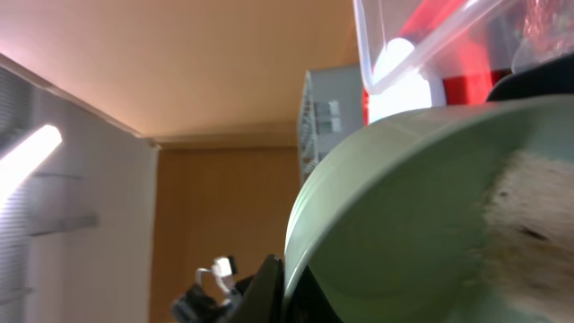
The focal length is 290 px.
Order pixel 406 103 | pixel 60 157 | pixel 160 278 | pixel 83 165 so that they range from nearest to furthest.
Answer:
1. pixel 406 103
2. pixel 160 278
3. pixel 60 157
4. pixel 83 165

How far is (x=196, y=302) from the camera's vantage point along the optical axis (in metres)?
0.577

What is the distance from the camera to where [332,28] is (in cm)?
61.6

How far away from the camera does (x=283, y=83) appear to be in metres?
0.847

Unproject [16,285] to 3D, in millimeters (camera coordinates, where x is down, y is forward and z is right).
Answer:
(833, 1923, -1781)

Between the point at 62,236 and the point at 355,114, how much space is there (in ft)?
8.758

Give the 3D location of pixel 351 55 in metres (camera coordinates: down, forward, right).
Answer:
(-0.232, 0.638, 0.147)

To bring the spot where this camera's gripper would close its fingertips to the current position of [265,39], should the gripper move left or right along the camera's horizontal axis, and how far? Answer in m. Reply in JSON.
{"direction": "left", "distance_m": 0.042}

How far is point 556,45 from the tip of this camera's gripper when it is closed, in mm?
187

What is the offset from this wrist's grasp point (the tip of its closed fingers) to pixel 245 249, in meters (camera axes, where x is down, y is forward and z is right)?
(0.311, 1.033, -0.151)

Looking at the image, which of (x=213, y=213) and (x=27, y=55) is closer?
(x=27, y=55)

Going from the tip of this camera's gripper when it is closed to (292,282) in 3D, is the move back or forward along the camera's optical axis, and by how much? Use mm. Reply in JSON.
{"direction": "back", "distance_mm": 26}

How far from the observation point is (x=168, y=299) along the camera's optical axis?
1.074 m

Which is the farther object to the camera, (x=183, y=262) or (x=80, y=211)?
(x=80, y=211)

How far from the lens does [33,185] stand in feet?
6.858

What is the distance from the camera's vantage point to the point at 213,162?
123.4 centimetres

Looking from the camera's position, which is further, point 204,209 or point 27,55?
point 204,209

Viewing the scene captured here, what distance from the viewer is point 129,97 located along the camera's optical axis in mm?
873

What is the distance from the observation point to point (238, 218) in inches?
45.90

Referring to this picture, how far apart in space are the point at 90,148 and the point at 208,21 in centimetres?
262.6

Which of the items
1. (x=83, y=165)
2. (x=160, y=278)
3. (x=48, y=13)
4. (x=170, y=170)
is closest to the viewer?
(x=48, y=13)

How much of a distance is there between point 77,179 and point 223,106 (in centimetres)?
219.0

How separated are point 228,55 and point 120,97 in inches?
15.93

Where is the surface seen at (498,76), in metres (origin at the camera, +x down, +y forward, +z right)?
(-0.059, 0.203, 0.151)

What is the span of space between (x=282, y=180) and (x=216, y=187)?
0.275 meters

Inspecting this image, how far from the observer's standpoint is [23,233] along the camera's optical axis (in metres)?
1.984

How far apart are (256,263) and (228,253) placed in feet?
0.376
